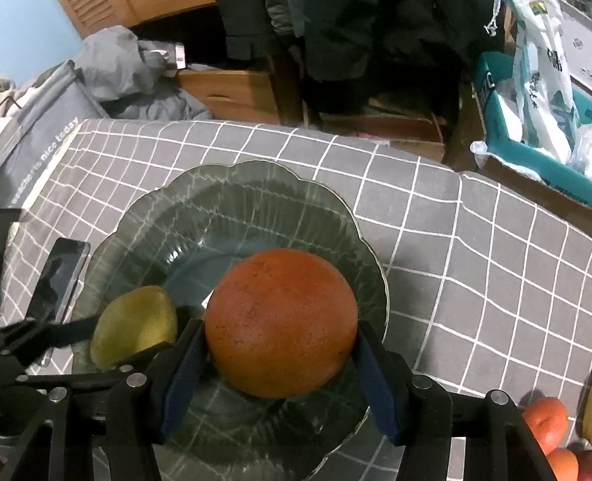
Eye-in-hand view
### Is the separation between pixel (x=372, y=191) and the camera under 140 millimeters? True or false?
false

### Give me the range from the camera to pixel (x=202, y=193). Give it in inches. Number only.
10.0

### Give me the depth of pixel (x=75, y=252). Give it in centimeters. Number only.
26.1

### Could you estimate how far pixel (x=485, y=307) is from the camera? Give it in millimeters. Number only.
165

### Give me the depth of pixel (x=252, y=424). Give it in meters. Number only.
0.165

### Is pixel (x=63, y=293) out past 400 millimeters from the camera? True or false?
false

